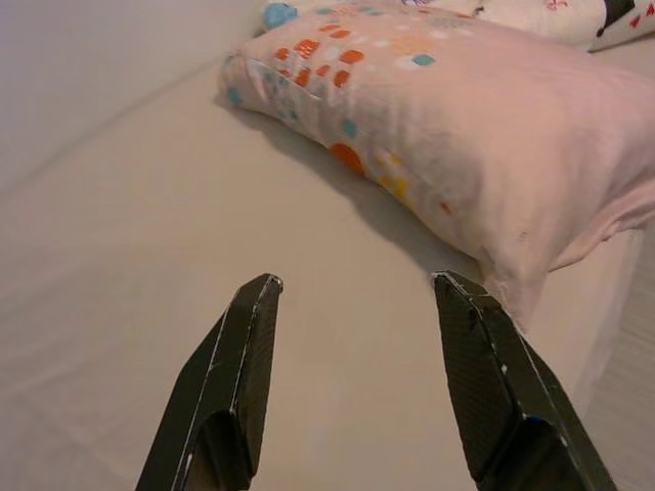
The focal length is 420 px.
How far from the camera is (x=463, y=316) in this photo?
0.299ft

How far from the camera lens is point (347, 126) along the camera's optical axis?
507 mm

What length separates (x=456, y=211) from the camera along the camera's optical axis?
41.7cm

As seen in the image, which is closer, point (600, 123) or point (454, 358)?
point (454, 358)

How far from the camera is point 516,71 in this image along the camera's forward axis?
46.9 cm

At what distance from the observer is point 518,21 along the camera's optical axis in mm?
819

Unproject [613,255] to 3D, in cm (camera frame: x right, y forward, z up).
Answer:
(34.0, 49.5, -1.1)

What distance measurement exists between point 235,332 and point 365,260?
1.418 feet

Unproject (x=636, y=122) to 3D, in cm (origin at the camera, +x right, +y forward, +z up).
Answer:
(33.5, 45.2, 13.5)

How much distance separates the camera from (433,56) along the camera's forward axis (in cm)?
48.6

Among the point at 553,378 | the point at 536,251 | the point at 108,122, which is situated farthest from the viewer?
the point at 108,122

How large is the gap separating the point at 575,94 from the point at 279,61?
0.380m

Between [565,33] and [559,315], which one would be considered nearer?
[559,315]

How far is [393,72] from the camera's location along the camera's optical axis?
478 mm

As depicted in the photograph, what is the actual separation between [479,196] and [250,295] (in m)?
0.344

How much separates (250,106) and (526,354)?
0.688 m

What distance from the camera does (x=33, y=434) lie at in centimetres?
44.8

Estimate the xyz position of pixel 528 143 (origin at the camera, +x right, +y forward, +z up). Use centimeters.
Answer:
(19.3, 40.3, 9.9)

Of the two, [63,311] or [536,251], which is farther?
[63,311]

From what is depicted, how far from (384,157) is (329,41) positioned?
20.7 cm

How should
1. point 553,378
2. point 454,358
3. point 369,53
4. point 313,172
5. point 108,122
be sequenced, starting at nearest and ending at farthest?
1. point 553,378
2. point 454,358
3. point 369,53
4. point 313,172
5. point 108,122

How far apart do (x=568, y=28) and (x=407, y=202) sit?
662 millimetres

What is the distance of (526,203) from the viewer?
37.9cm
